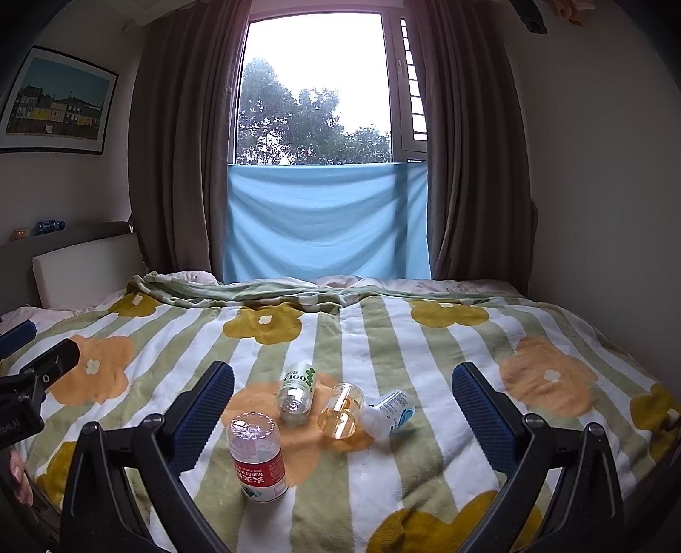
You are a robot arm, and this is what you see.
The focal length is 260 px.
For point [164, 438] versus point [359, 173], the deeper object is point [359, 173].
From point [164, 438] to point [180, 442] it is 0.6 centimetres.
distance from point [193, 410] to point [322, 175] is roughly 131.1 centimetres
Of point [292, 424] and point [193, 410], the one with the larger depth is point [292, 424].
From the viewpoint of this photo, point [322, 175] is 122.9 centimetres away.
